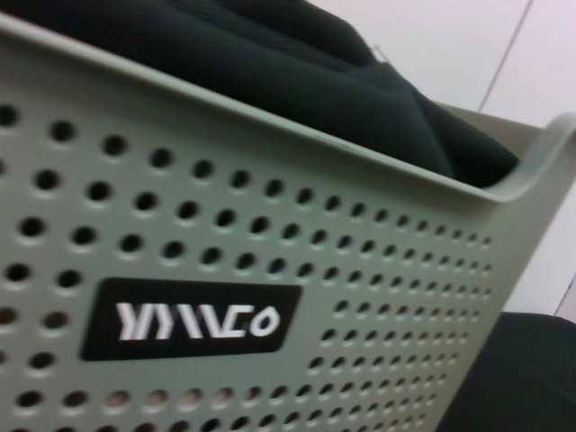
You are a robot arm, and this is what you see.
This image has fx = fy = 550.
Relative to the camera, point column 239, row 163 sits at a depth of 0.14 m.
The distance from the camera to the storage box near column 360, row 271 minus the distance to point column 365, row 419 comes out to -0.04 m.
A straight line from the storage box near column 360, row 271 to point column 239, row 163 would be 0.06 m long.
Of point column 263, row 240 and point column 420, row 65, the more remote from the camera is point column 420, row 65.
